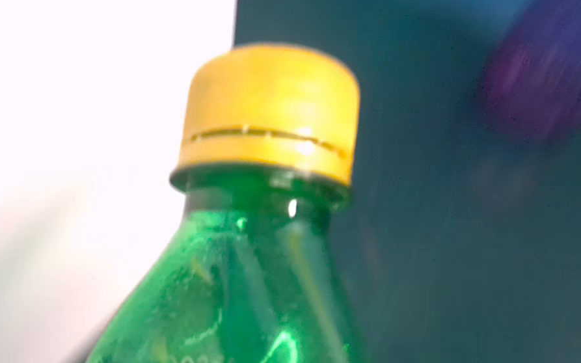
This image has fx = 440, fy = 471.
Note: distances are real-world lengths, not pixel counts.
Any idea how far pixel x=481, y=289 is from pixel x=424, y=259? Best guess: 47 mm.
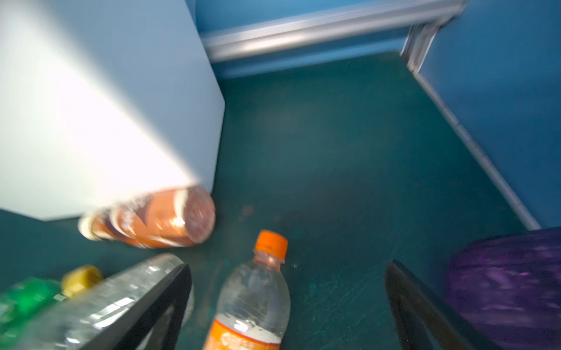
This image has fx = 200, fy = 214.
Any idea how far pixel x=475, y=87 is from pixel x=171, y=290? Best guess: 430 mm.
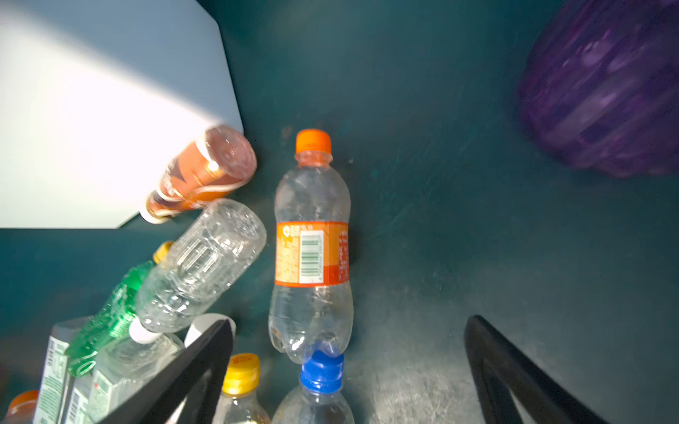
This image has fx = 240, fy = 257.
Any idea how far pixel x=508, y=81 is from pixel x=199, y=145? Best guess: 261 mm.
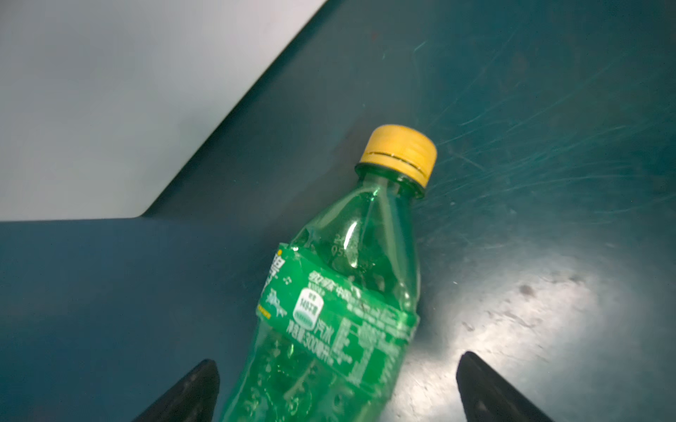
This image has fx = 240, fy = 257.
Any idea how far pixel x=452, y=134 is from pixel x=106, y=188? Best guess: 165 mm.
